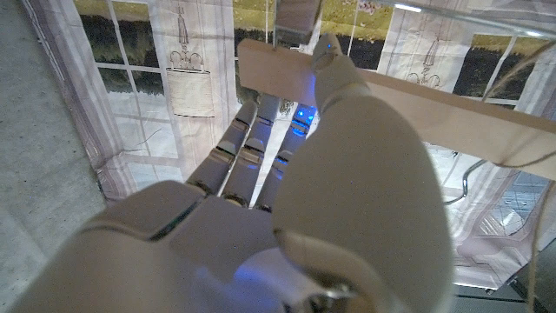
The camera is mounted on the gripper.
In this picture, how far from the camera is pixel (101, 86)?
Approximately 51.8 cm.

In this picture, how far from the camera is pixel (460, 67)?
Approximately 45.1 cm.

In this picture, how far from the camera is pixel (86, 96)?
Approximately 53.2 cm.

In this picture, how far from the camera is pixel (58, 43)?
Approximately 46.8 cm.

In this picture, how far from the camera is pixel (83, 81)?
Approximately 51.1 cm.

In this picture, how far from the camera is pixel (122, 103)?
Approximately 53.9 cm.

